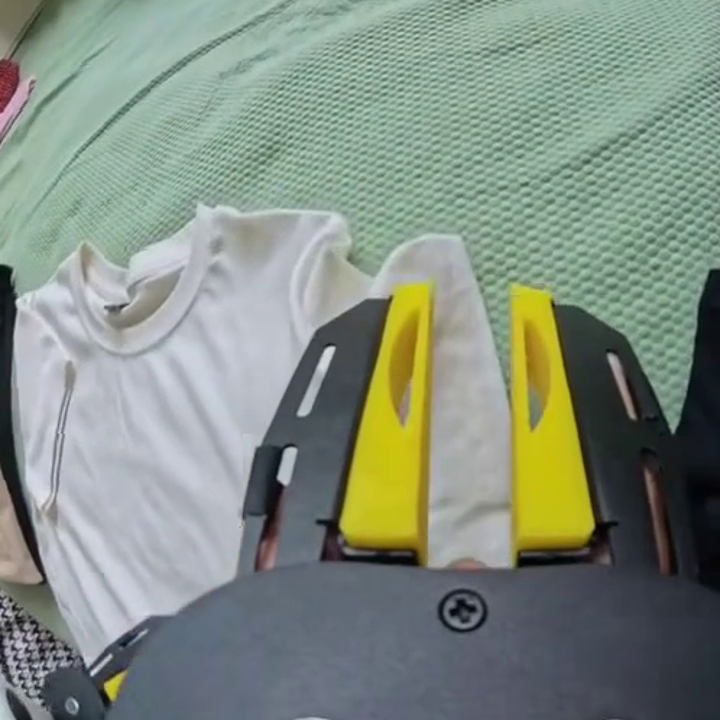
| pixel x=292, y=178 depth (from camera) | 10.9 inches |
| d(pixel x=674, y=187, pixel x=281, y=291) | 9.8 inches |
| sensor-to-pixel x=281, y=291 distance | 10.3 inches |
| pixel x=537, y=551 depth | 2.3 inches |
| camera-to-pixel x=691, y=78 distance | 6.1 inches |
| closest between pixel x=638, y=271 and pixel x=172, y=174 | pixel x=638, y=271 |
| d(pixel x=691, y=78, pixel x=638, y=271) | 6.0 inches |
